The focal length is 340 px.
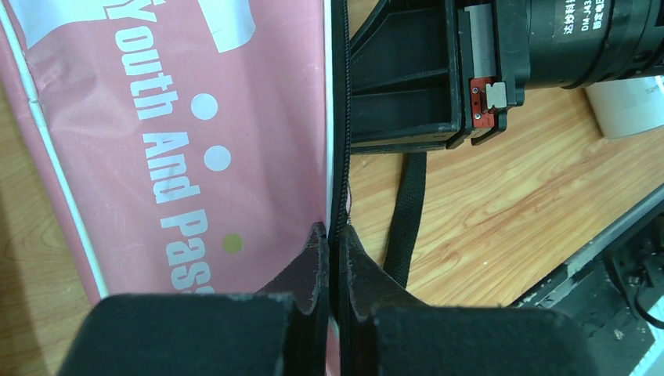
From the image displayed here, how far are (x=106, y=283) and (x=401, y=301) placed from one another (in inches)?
5.91

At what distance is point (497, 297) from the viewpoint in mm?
262

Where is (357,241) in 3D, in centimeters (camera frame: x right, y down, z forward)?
(0.7, 1.8, 12.1)

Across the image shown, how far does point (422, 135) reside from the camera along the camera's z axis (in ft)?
0.447

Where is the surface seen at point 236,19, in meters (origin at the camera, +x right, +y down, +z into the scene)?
(-0.054, -0.091, 0.178)

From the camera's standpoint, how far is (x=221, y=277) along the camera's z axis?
0.173 m

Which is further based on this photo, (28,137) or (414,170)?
(414,170)

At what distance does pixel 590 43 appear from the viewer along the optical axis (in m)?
0.130

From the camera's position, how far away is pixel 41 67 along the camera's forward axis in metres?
0.161

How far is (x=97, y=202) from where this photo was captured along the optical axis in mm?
161

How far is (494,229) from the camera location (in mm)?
271

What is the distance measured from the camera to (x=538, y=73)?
0.460ft

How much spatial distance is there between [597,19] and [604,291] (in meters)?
0.288

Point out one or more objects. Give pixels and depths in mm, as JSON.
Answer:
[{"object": "black strap", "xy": [407, 211], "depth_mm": 238}, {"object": "pink cover", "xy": [180, 141], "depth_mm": 176}]

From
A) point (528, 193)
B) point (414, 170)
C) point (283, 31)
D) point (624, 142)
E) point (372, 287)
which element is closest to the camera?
point (372, 287)

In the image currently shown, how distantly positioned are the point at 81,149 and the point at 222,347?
0.177 metres

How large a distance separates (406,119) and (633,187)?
1.203 feet

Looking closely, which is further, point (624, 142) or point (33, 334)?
point (624, 142)
